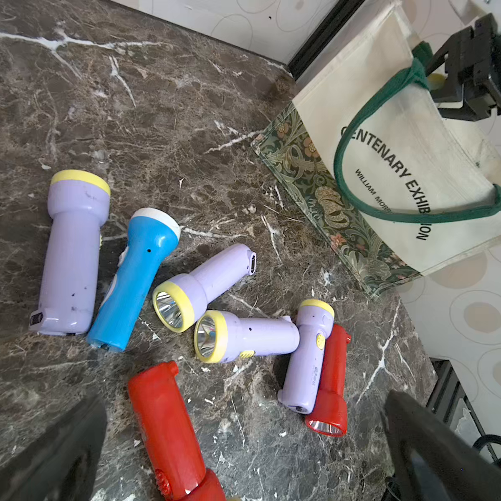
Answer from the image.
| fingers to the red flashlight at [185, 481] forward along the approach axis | 1.9 inches. |
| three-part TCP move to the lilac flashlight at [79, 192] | 5.2 inches to the left; 1.0 inches up; 6.2 inches forward. |
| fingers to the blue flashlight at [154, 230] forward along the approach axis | 6.6 inches. |
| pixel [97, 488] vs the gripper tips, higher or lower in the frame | Lower. |
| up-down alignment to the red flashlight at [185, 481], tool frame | 5.7 inches down. |
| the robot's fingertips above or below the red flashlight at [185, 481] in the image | Above. |
